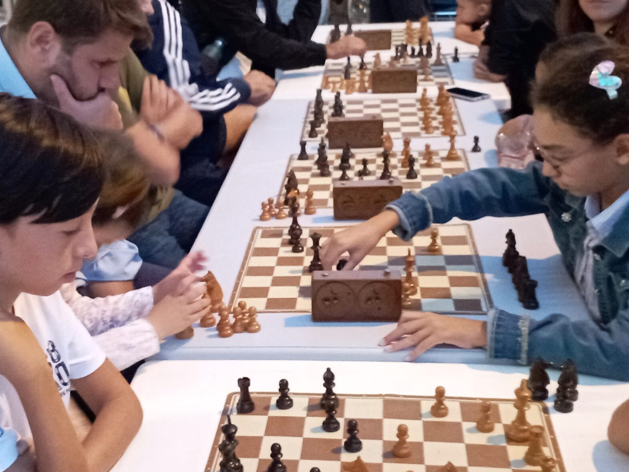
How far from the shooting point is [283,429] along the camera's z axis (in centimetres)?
170

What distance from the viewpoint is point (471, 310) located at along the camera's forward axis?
83.8 inches

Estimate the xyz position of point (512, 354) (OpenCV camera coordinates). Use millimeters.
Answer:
(443, 264, 1909)

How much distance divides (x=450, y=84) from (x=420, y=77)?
203 mm

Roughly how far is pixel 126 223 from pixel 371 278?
2.25 ft

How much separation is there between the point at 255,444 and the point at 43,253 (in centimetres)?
54

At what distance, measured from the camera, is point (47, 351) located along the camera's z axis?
1.72 m

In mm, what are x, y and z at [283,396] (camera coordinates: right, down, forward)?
(-63, 330, 1773)

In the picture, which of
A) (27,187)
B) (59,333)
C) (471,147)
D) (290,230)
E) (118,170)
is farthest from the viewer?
(471,147)

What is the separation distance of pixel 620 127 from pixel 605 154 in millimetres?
71

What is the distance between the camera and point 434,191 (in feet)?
8.22

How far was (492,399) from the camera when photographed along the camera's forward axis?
1.79m

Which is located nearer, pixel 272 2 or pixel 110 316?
pixel 110 316

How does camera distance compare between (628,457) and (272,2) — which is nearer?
(628,457)

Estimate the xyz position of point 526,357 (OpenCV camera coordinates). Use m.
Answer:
(0.47, 0.27, 1.89)

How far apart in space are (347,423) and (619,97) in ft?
3.23

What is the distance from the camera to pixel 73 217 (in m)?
1.48

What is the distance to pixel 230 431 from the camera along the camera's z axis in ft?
5.29

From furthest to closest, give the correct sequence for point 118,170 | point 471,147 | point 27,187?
point 471,147 → point 118,170 → point 27,187

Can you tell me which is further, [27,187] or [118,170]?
[118,170]

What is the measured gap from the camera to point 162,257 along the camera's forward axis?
2.94 meters

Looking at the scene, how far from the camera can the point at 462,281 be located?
2.28 meters

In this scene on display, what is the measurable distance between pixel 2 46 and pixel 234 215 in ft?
2.73
